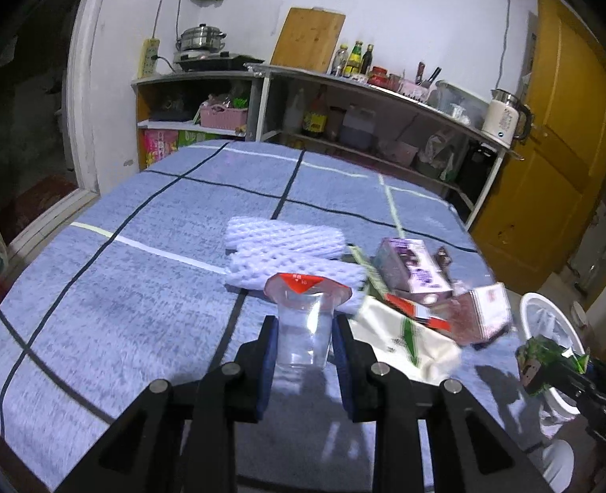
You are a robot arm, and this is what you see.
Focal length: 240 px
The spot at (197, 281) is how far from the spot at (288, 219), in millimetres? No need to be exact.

About 136 mm.

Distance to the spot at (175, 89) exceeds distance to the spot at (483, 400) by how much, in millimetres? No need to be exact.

About 801 mm.

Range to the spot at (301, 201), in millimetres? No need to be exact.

About 331 mm.

